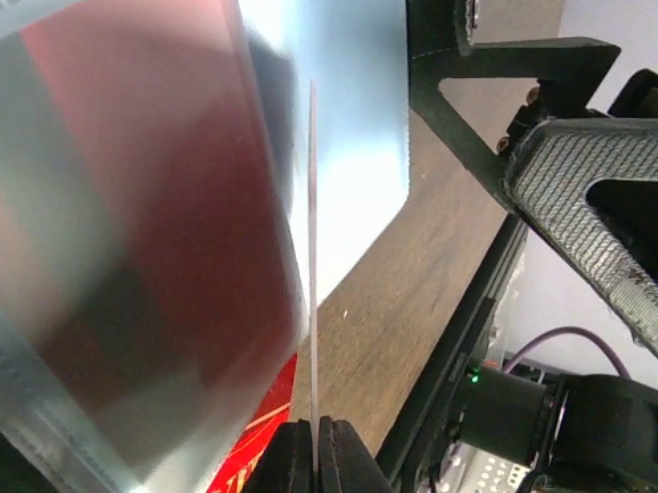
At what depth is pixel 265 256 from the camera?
0.110 meters

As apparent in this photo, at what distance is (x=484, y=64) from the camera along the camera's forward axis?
172 millimetres

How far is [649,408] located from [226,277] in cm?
35.1

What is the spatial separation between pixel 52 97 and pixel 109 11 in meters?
0.014

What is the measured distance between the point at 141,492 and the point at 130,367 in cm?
2.5

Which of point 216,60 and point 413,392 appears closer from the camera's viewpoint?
point 216,60

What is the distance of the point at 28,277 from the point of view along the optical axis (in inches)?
2.48

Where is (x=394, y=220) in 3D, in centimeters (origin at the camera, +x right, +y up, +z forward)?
(2.6, 1.0, 21.0)

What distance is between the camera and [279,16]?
0.310 feet

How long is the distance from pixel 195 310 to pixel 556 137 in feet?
0.247

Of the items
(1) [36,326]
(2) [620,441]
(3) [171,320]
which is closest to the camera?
(1) [36,326]

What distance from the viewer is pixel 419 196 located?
0.761 ft

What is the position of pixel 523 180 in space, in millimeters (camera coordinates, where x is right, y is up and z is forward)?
(38, 13, 104)

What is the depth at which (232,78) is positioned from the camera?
0.287 feet

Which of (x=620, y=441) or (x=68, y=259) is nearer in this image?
(x=68, y=259)

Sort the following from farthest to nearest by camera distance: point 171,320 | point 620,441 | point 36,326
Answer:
point 620,441, point 171,320, point 36,326

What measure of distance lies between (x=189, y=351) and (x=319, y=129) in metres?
0.055

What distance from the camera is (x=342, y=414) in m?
0.210

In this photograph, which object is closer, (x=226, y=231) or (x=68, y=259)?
(x=68, y=259)

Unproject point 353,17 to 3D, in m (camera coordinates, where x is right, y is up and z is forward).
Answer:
(0.005, 0.051, 0.117)

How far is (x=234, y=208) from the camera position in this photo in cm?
9.5

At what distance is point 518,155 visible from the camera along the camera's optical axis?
10.4 centimetres

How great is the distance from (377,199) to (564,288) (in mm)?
595
